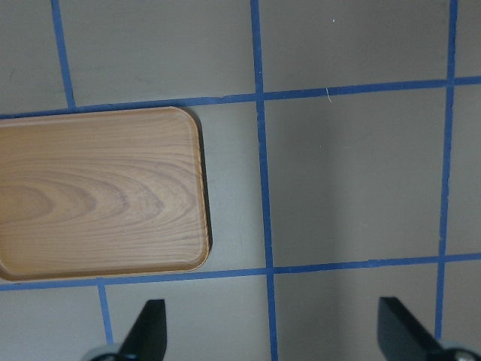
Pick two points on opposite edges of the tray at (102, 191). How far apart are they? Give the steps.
True size ≈ 22.6 cm
Edges: (95, 112), (105, 275)
Size in the image = sqrt((105 - 95)^2 + (275 - 112)^2) = 163 px
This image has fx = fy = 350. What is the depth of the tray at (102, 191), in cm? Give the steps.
Depth = focal length * true size / size in the image = 350 * 22.6 / 163 = 48.5 cm
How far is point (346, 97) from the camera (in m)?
0.444
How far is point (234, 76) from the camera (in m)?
0.439
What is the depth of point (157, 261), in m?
0.489
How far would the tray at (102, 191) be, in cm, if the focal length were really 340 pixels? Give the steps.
Depth = focal length * true size / size in the image = 340 * 22.6 / 163 = 47.1 cm
